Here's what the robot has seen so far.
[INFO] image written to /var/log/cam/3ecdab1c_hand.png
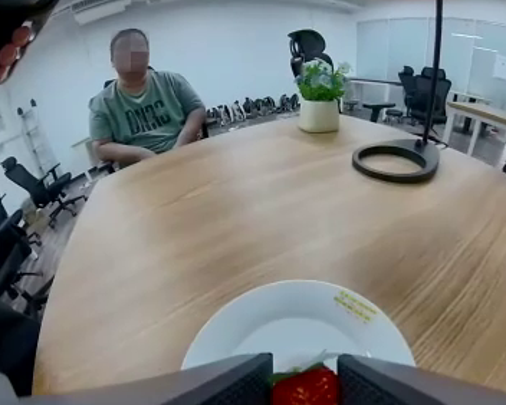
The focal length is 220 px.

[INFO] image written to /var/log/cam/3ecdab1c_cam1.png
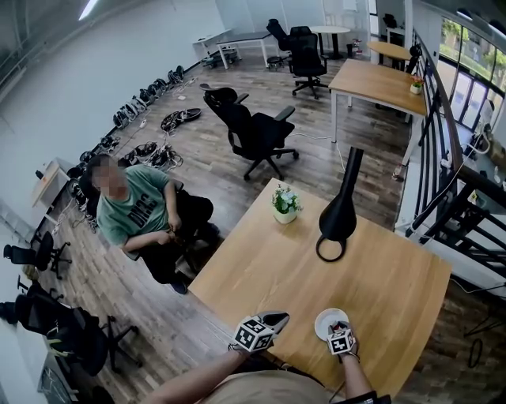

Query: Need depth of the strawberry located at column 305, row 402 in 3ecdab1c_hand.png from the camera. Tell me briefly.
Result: About 0.075 m.
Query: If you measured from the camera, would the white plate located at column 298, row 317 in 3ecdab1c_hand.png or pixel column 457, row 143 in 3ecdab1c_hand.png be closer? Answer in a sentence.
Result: The closer one is the white plate located at column 298, row 317 in 3ecdab1c_hand.png.
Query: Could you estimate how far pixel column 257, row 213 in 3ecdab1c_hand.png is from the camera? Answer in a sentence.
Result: I'd estimate 0.276 m.
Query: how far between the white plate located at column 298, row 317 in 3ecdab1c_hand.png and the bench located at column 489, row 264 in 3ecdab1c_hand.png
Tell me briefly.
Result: Estimated: 0.202 m.
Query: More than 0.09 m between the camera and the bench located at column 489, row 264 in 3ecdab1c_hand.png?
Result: Yep
